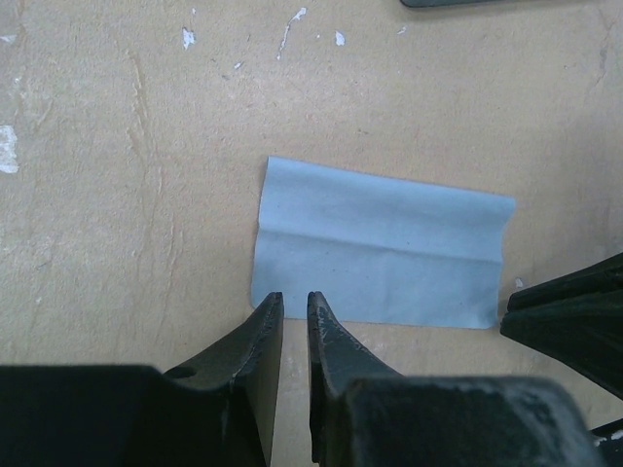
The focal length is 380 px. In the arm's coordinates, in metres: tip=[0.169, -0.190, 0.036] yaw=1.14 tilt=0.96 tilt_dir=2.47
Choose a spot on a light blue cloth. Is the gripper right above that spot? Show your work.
Light blue cloth: pixel (396, 252)
Spot straight below the gripper: (280, 296)
Gap right in the image ~ 0.058 m
Gap up in the image ~ 0.021 m
Image right, in the arm's axes = (cos(yaw), sin(yaw)) = (cos(1.14), sin(1.14)) = (0.418, 0.909)
Image up, in the arm's axes = (-sin(yaw), cos(yaw)) = (-0.909, 0.418)
Move = gap right * image right + gap up * image up = 0.058 * (0.418, 0.909) + 0.021 * (-0.909, 0.418) = (0.005, 0.062) m
Target = tip + move = (0.169, -0.190) + (0.005, 0.062) = (0.174, -0.128) m
Distance to move = sqrt(0.005**2 + 0.062**2) = 0.062 m
Lined up (within 0.02 m)? 0.062 >= 0.02, so no
